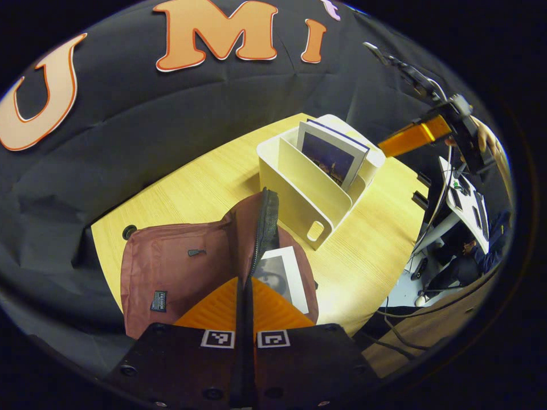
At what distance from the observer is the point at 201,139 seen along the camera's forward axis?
532 mm

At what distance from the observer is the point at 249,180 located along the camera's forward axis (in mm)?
568

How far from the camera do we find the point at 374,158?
47.3 centimetres

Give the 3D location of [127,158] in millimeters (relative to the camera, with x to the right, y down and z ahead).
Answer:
(-385, -149, 361)

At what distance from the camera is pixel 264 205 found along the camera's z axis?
0.165 metres

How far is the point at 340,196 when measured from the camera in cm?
39.6

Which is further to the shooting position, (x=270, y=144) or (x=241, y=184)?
(x=241, y=184)

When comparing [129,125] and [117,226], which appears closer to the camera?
[129,125]

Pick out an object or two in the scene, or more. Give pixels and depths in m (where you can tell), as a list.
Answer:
- cream bookshelf (296,193): 0.364 m
- maroon schoolbag (171,267): 0.292 m
- white desk (467,200)
- grey portrait cover (282,273)
- table (194,187): 0.532 m

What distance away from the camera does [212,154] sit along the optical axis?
631 millimetres

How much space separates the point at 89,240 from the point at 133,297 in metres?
0.371

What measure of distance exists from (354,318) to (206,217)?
499 mm

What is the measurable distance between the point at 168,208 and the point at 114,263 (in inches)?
10.16

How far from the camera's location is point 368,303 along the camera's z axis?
358 mm

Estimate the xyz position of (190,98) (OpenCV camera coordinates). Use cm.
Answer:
(-20.4, -32.8, 37.4)

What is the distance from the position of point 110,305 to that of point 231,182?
59.7 centimetres

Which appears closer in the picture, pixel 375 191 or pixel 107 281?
pixel 107 281

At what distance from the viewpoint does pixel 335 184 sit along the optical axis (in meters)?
0.387
